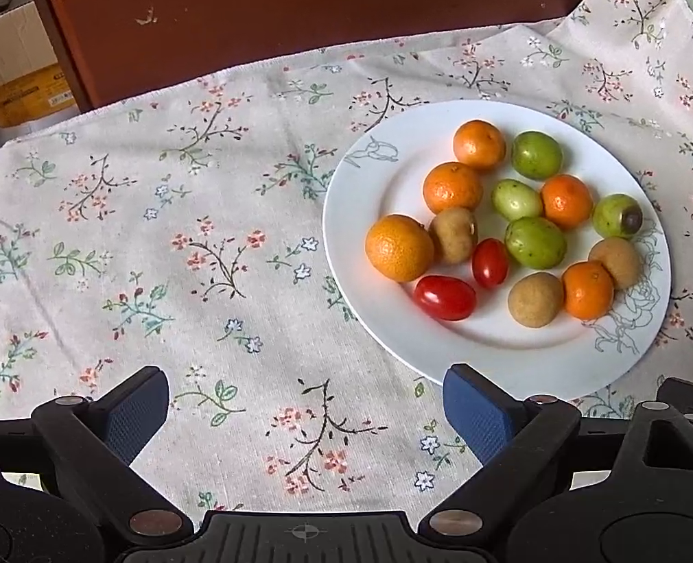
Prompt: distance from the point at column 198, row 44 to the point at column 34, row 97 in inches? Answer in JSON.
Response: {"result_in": 9.8}

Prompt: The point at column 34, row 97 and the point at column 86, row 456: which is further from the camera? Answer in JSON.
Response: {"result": "point at column 34, row 97"}

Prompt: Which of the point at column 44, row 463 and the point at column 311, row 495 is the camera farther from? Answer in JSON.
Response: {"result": "point at column 311, row 495"}

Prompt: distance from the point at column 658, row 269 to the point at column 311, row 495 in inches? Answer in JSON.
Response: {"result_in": 8.8}

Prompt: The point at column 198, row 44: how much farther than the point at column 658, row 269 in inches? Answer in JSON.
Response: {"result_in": 2.8}

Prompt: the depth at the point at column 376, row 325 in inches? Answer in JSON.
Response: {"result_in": 9.4}

